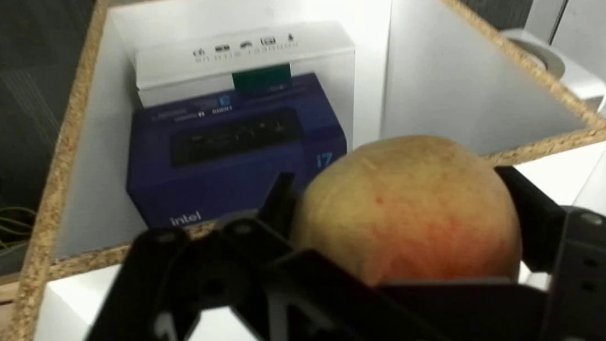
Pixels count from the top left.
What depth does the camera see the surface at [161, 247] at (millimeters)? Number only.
104
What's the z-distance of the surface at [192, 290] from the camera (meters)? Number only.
0.105
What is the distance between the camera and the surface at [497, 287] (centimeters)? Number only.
8.9
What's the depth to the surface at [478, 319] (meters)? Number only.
0.080
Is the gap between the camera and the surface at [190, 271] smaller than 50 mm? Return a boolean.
False
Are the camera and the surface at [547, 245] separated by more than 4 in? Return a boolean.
True
